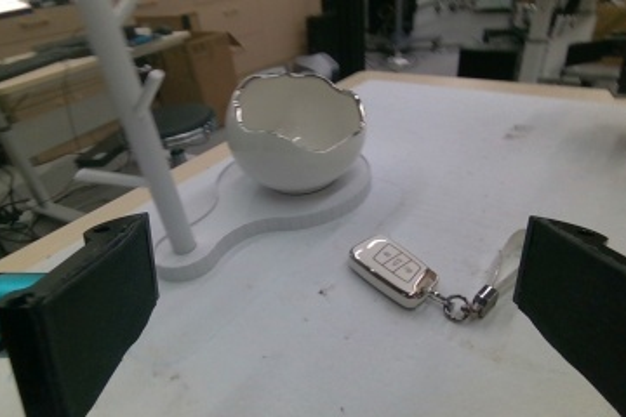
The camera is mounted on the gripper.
Which would take less wrapping paper to cover completely, the bowl at <296, 125> or the silver key fob? -> the silver key fob
Answer false or true: the bowl at <296, 125> would be the shorter one if set beside the silver key fob. -> false
